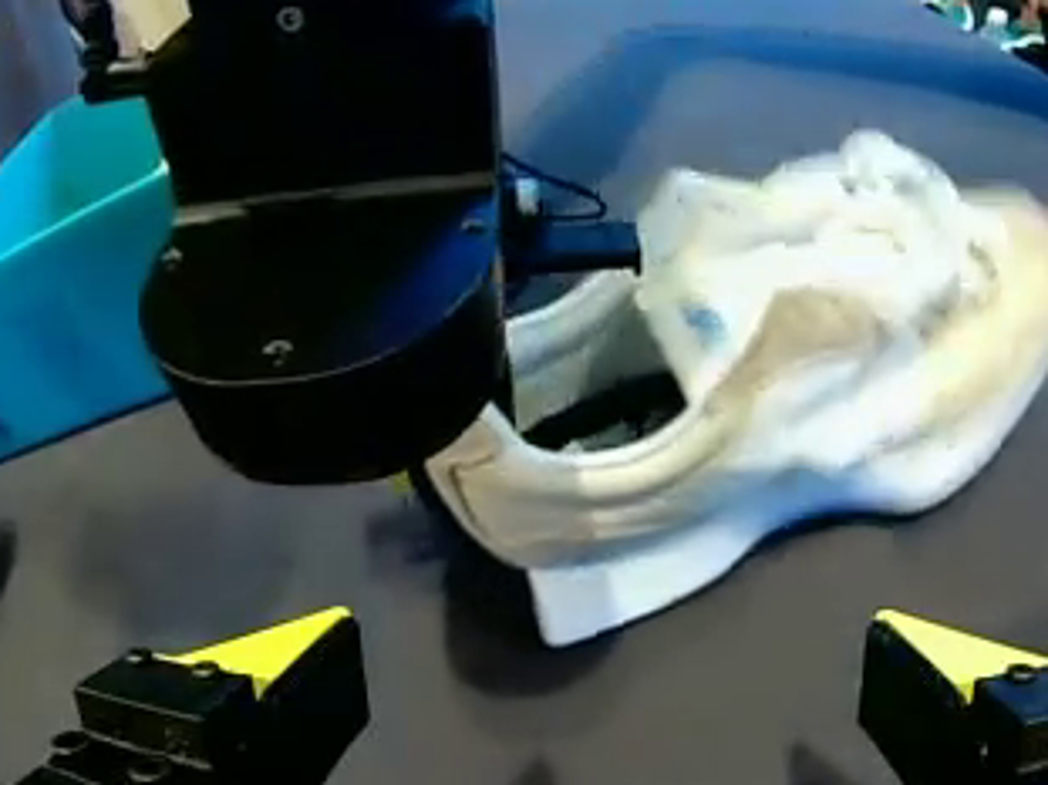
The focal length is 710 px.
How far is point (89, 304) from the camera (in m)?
0.334
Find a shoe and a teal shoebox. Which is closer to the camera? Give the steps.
Shoe: pixel (850, 318), depth ≈ 22.6 cm
Teal shoebox: pixel (11, 328), depth ≈ 32.0 cm
Comparison: 22.6 < 32.0
Answer: shoe
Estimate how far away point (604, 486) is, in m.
0.211
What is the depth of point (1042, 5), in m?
1.022
